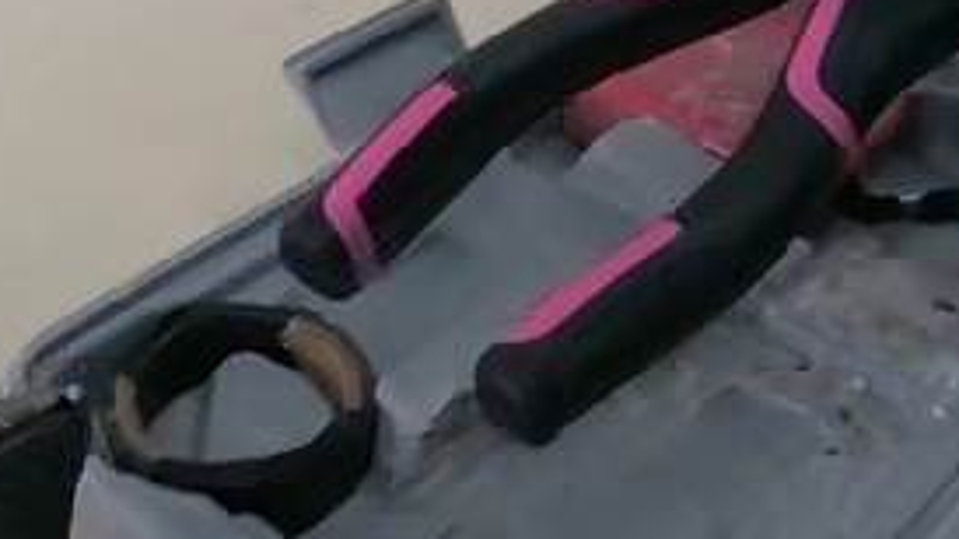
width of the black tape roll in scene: 1.7 inches
